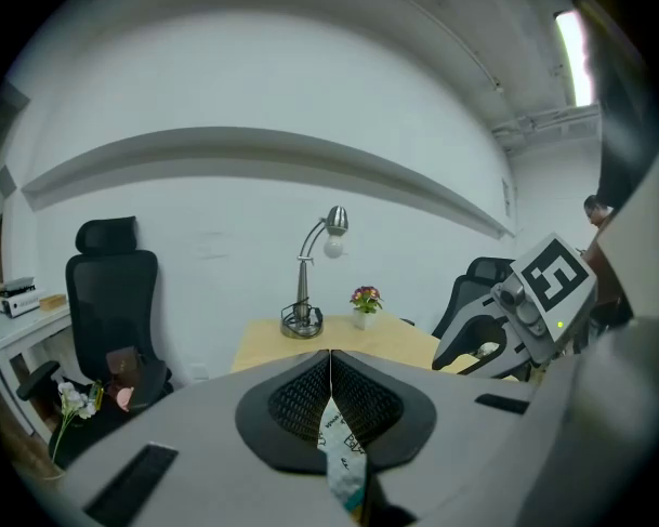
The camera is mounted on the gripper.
What depth does the camera see the spot at pixel (406, 182) at? Answer in centimetres. Answer in JSON. -> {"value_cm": 96.4}
What depth does the camera see the spot at pixel (207, 196) at? Answer in centimetres. Answer in JSON. -> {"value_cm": 59.6}
What depth does the camera see the spot at pixel (225, 145) at? Answer in centimetres. Answer in JSON. -> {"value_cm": 58.2}
What depth does the camera see the spot at pixel (334, 121) at? Answer in centimetres. Answer in JSON. -> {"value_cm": 62.8}
What depth does the camera see the spot at pixel (363, 174) at? Answer in centimetres. Answer in JSON. -> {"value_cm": 86.2}
What depth does the camera see the spot at pixel (422, 212) at? Answer in centimetres. Answer in JSON. -> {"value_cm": 106.6}
Need depth of the spot at pixel (192, 238) from the camera. Answer in centimetres. Answer in JSON. -> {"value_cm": 59.0}
So how far is the spot at pixel (334, 121) from the spot at pixel (207, 196)? Answer in centimetres. Answer in JSON. -> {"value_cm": 67.1}
